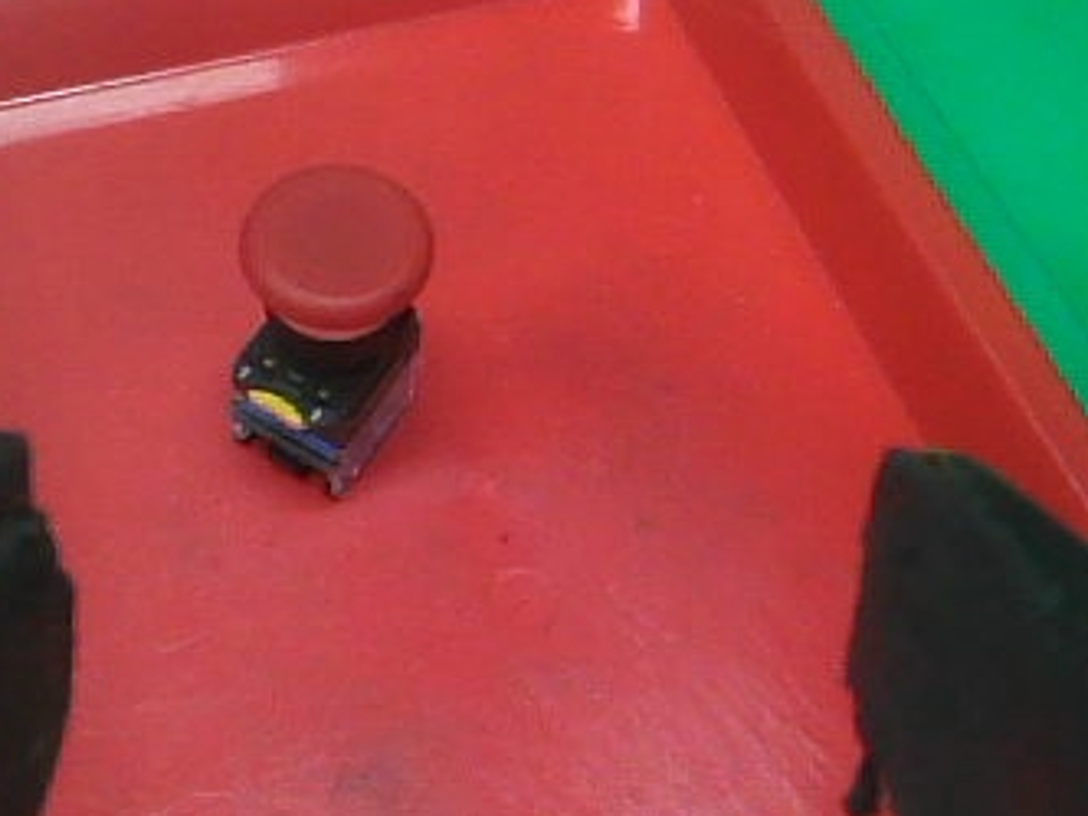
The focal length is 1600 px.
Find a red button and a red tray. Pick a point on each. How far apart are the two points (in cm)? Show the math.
Red button: at (332, 240), depth ≈ 31.6 cm
Red tray: at (470, 748), depth ≈ 33.0 cm
Difference in the image plane ≈ 10.8 cm
Depth difference = 33.0 - 31.6 = 1.4 cm
Straight-line distance = sqrt(difference in the image plane^2 + depth difference^2) = sqrt(10.8^2 + 1.4^2) = 10.9 cm
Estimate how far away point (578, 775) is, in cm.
32.9
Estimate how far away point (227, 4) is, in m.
0.431
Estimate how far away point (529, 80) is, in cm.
44.7
